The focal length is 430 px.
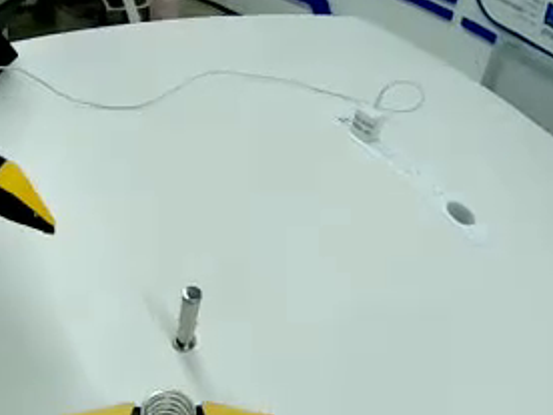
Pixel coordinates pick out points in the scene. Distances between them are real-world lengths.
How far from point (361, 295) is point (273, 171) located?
0.174m

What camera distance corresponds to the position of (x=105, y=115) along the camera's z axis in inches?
19.01

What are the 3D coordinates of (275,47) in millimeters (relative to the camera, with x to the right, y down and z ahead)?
(9, -310, 787)

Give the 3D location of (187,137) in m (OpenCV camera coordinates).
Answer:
(-0.102, -0.082, 0.478)

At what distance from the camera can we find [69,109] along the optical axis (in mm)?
480

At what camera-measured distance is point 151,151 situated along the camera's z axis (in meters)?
0.442

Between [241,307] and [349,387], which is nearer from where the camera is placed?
[349,387]

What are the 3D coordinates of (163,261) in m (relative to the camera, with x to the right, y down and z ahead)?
(-0.090, 0.044, 0.330)

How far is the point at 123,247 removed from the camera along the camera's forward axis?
0.331m

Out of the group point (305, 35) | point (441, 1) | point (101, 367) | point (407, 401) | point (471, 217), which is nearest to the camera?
point (101, 367)

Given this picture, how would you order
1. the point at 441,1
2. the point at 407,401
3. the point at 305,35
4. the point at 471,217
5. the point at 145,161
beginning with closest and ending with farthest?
1. the point at 407,401
2. the point at 145,161
3. the point at 471,217
4. the point at 305,35
5. the point at 441,1

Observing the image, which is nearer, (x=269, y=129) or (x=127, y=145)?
(x=127, y=145)

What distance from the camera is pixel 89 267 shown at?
1.004 feet

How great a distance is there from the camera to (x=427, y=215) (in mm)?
463

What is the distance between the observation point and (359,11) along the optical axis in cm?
250.0

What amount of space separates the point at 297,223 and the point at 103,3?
7.663 ft

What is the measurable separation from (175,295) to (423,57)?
3.070 ft

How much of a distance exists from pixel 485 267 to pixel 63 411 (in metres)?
0.416

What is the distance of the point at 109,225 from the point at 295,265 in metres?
0.165

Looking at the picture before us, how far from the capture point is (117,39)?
697 mm

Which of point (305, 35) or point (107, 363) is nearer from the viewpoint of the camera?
point (107, 363)

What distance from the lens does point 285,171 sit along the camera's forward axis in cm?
46.5

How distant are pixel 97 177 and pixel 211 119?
0.180 m
